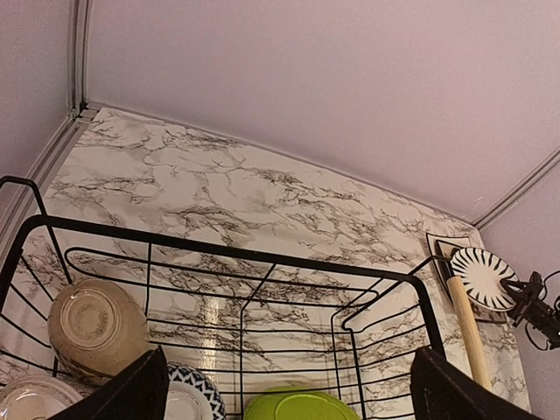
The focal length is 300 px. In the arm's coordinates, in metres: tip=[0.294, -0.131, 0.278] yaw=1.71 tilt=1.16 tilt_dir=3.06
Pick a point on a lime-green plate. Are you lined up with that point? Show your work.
Lime-green plate: pixel (298, 404)
Spot straight below the gripper: (199, 395)
Gap right in the image: about 0.117 m
Gap up in the image: about -0.003 m
Image right, in the arm's axes = (cos(yaw), sin(yaw)) = (cos(1.71), sin(1.71)) = (-0.139, 0.990)
Image up, in the arm's axes = (-sin(yaw), cos(yaw)) = (-0.990, -0.139)
Move = gap right * image right + gap up * image up = 0.117 * (-0.139, 0.990) + (-0.003) * (-0.990, -0.139) = (-0.013, 0.116) m
Goal = tip + move = (0.294, -0.131) + (-0.013, 0.116) = (0.281, -0.015) m
Length of the move = sqrt((-0.013)^2 + 0.116^2) = 0.117 m
Lined up (within 0.02 m)? 0.117 >= 0.02, so no
